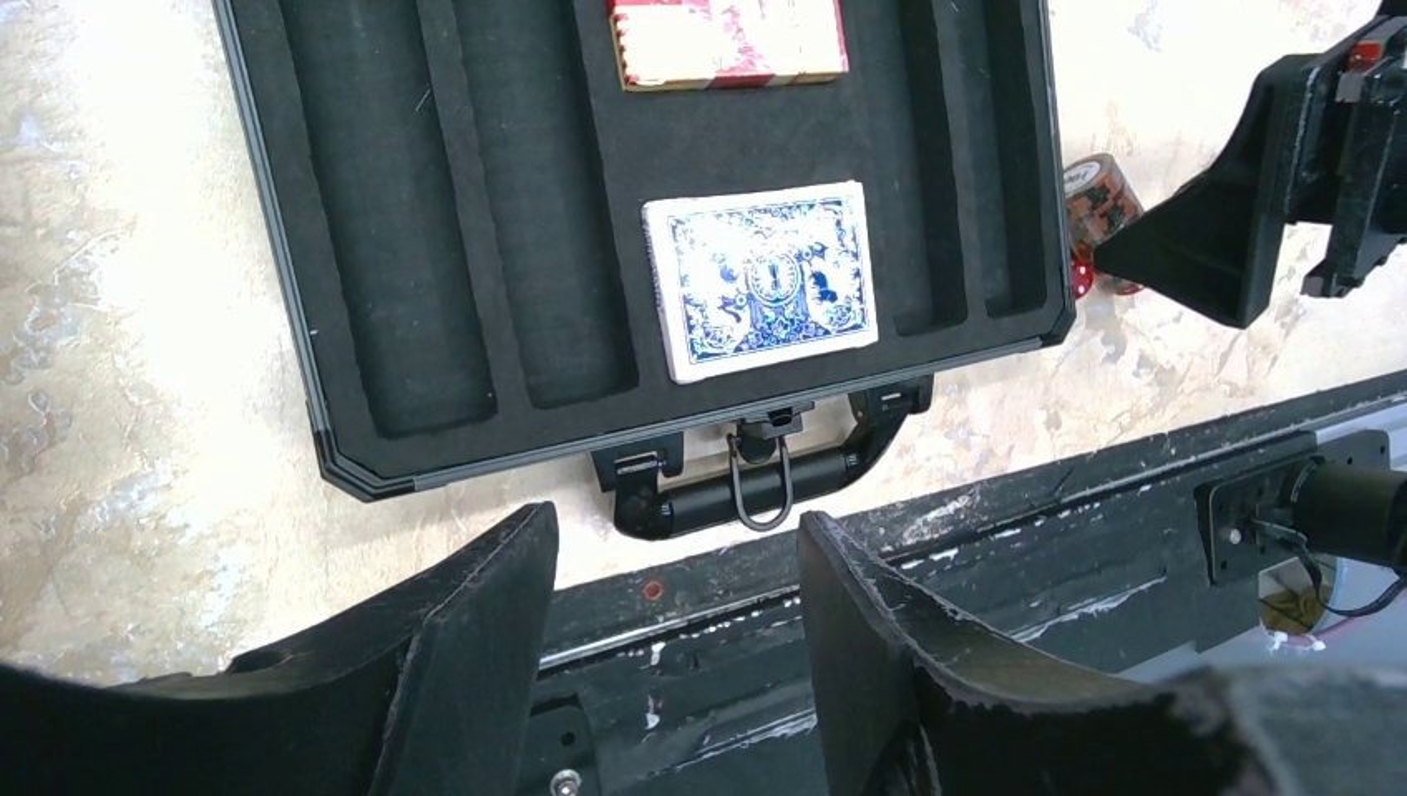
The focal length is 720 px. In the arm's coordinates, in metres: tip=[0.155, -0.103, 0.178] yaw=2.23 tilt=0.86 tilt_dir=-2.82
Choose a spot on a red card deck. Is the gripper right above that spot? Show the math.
Red card deck: pixel (691, 42)
Where the gripper would land: (570, 453)
Offset right in the image ≈ 0.040 m
Offset up in the image ≈ 0.148 m
Image right, in the arm's axes = (cos(yaw), sin(yaw)) = (cos(2.23), sin(2.23)) = (-0.612, 0.790)
Image up, in the arm's axes = (-sin(yaw), cos(yaw)) = (-0.790, -0.612)
Move = offset right * image right + offset up * image up = 0.040 * (-0.612, 0.790) + 0.148 * (-0.790, -0.612) = (-0.141, -0.059) m
Target = tip + move = (0.155, -0.103) + (-0.141, -0.059) = (0.014, -0.162) m
Distance to move = sqrt((-0.141)^2 + (-0.059)^2) = 0.153 m
Lined up (within 0.02 m)? 0.153 >= 0.02, so no
